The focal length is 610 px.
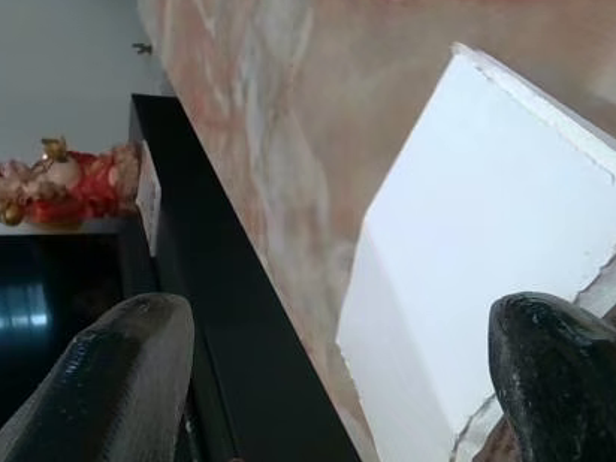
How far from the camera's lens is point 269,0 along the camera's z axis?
0.309m

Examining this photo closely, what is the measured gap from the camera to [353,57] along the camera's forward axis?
229mm

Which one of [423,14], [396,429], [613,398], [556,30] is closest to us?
[613,398]

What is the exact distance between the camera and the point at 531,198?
0.121 m

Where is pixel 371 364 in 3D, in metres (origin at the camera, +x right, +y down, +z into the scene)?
(0.019, 0.041, 0.180)

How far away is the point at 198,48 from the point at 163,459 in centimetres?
40.5

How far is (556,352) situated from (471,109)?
79 mm

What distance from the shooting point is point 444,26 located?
0.178 metres

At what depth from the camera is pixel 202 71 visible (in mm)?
435

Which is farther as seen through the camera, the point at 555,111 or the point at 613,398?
the point at 555,111

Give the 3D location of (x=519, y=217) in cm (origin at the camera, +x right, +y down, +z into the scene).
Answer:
(4.3, -0.3, 12.3)

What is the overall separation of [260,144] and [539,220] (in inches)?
8.71

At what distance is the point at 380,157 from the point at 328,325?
78mm

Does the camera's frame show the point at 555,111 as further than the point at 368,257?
No

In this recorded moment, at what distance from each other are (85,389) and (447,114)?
11.6cm

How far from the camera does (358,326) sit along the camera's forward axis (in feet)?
0.628

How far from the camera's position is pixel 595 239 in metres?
0.106

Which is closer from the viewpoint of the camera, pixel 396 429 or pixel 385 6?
pixel 396 429

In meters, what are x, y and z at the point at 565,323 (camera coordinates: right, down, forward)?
(0.036, 0.013, 0.084)

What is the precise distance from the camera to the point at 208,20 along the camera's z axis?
41.7 centimetres

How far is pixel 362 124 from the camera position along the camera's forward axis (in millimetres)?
222

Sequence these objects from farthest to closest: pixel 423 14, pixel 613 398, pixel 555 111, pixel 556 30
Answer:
pixel 423 14 > pixel 556 30 > pixel 555 111 > pixel 613 398

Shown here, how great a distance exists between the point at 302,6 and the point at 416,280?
0.164m
